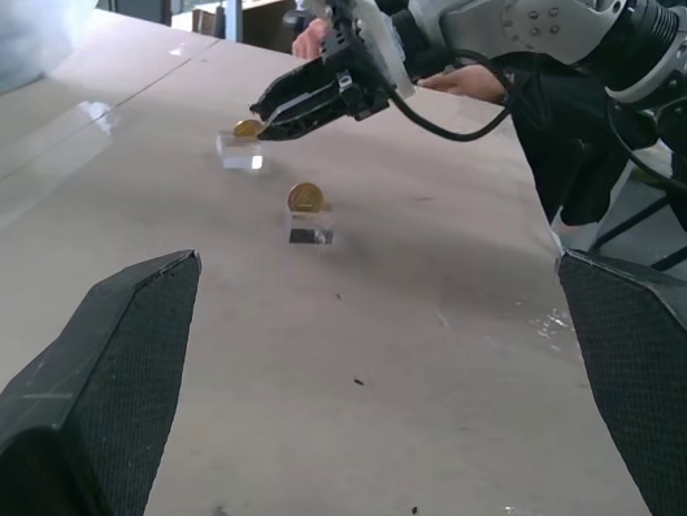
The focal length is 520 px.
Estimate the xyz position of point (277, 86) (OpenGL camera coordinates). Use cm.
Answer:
(-4.4, 11.6, -34.1)

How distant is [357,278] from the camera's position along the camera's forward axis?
0.998 feet

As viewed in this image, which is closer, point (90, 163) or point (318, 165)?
point (90, 163)

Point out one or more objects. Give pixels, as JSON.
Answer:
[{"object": "person", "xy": [462, 77]}]

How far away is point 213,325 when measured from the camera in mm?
250

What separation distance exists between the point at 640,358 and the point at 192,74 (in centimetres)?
52.6

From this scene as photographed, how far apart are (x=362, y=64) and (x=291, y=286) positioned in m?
0.140

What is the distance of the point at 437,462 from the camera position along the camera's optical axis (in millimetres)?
216

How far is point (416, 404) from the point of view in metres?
0.238

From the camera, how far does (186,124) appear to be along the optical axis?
42.4 centimetres

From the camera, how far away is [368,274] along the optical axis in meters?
0.309

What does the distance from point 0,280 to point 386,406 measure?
0.643 ft

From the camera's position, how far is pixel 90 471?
59mm

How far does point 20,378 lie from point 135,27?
0.649 meters

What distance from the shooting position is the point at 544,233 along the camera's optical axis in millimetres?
402

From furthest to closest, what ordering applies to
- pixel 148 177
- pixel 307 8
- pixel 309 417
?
pixel 148 177, pixel 307 8, pixel 309 417

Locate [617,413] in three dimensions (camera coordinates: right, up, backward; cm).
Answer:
(4.4, -2.5, -8.3)

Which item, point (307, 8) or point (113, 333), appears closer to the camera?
point (113, 333)
